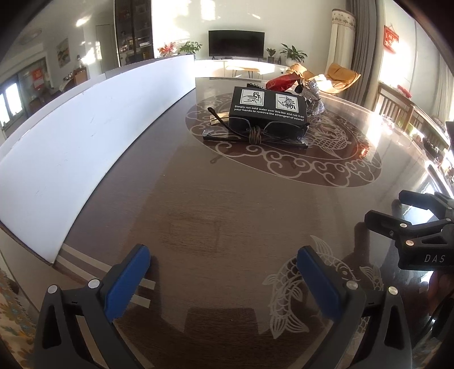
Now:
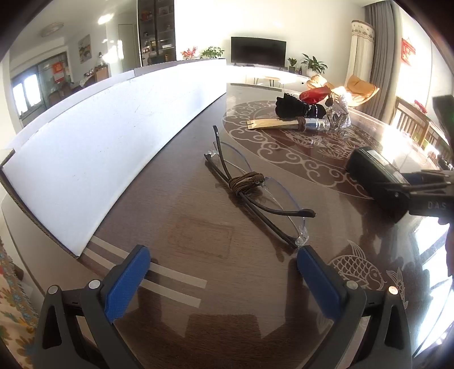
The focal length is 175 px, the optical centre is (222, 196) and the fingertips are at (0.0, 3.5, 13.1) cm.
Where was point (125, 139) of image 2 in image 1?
[89, 145]
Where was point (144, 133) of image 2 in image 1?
[107, 138]
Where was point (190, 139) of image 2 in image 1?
[153, 139]
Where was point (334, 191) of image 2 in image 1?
[298, 182]
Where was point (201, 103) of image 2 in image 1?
[165, 101]
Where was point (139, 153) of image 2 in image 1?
[102, 158]
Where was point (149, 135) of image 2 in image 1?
[111, 140]
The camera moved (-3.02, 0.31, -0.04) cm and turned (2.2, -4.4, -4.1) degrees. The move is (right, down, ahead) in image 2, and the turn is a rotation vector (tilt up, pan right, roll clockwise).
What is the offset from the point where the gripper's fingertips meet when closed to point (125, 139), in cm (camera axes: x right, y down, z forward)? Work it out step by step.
In image 1: (89, 145)
Lens distortion: too large to triangulate
Estimated depth ≈ 14.2 cm
Right of the camera ≈ -9.2 cm
Down from the camera ≈ -5.4 cm
Offset = (right, down, depth) - fingertips = (-9.2, -5.4, 14.2) - (0.0, 3.5, 13.1) = (-9.2, -8.9, 1.1) cm
Between the fingers? no
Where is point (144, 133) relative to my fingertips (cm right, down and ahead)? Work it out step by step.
In image 1: (107, 138)
Lens distortion: too large to triangulate
Estimated depth ≈ 16.7 cm
Right of the camera ≈ -8.4 cm
Down from the camera ≈ -6.8 cm
Offset = (right, down, depth) - fingertips = (-8.4, -6.8, 16.7) - (0.0, 3.5, 13.1) = (-8.4, -10.3, 3.6) cm
Between the fingers? no
